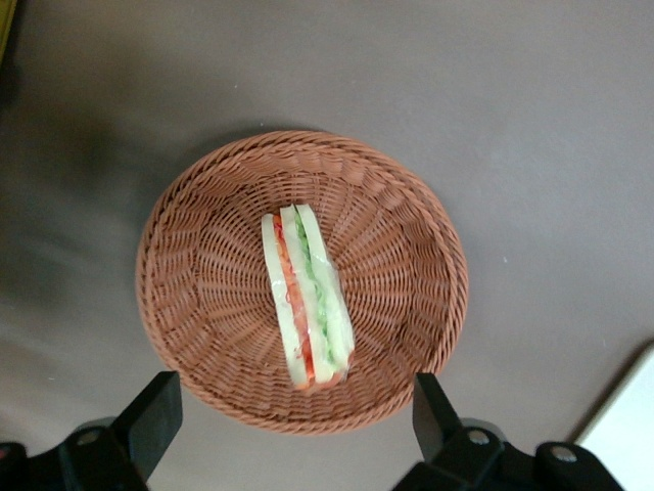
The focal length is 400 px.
Question: Would you advise leaving a bigger empty area for the round brown basket at (202,288) than for the sandwich at (310,302) on a desk?
Answer: yes

Question: For a product photo, which of the sandwich at (310,302) or the round brown basket at (202,288) would need the bigger light tent?
Answer: the round brown basket

